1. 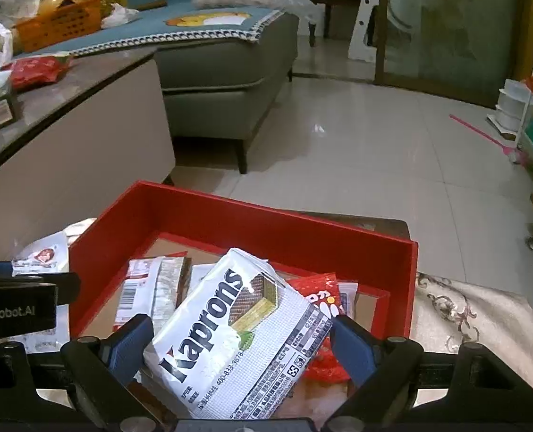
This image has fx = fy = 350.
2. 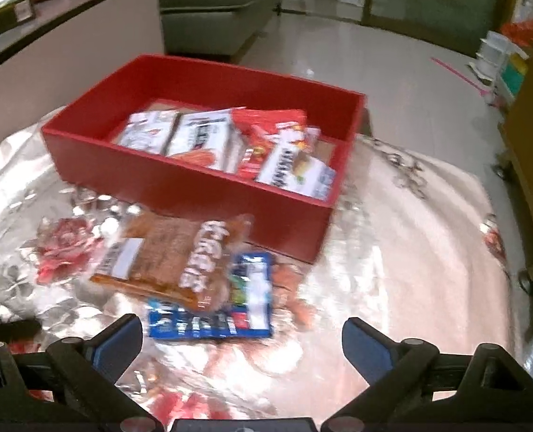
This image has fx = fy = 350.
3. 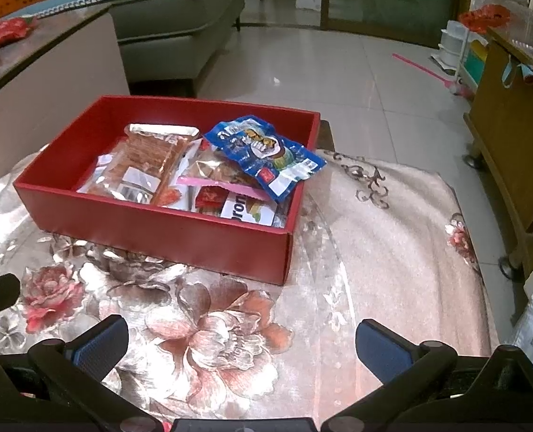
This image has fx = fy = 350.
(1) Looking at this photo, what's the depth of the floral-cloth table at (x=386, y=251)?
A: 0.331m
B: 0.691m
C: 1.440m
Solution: A
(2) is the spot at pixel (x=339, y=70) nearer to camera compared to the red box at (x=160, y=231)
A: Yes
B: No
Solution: B
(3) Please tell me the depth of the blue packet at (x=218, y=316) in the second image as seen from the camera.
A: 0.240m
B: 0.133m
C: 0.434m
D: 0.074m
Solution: A
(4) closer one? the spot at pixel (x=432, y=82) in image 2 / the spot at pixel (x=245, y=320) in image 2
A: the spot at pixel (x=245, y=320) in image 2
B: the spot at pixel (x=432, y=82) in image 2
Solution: A
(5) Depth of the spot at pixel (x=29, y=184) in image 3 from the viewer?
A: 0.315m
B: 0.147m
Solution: A
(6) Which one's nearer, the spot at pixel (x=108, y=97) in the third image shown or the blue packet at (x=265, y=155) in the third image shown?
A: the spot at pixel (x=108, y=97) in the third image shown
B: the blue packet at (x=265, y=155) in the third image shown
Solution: B
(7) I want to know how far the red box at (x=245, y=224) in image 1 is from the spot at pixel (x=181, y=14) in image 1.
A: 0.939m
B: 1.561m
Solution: A
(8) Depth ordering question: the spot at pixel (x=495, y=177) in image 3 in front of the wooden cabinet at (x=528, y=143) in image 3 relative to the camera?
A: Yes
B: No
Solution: B
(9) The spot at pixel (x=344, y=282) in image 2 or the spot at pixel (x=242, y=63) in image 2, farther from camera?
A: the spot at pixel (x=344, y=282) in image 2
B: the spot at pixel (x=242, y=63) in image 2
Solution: B
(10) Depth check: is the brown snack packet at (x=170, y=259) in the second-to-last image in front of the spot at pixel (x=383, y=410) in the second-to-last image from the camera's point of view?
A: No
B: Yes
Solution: A
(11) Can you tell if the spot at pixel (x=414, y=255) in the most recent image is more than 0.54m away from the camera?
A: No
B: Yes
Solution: A
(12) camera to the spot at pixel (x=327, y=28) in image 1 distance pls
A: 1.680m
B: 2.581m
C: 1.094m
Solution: B
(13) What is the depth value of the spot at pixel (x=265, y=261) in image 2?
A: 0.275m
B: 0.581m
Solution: A
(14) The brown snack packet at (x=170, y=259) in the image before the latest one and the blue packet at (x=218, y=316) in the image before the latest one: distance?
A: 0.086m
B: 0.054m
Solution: B
